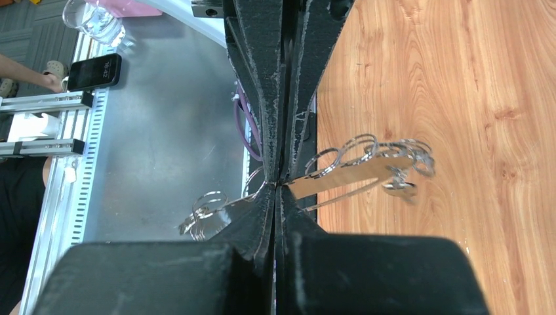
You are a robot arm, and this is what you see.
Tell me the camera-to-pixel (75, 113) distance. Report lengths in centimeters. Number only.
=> 64.3
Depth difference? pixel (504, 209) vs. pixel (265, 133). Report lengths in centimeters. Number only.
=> 27.1
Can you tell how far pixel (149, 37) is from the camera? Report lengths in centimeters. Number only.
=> 63.9
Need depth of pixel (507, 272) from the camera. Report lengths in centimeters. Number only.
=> 37.5
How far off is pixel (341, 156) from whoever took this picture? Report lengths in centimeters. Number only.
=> 45.4
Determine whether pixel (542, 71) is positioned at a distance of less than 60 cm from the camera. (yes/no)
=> Yes
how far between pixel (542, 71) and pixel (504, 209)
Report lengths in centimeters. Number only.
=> 21.7
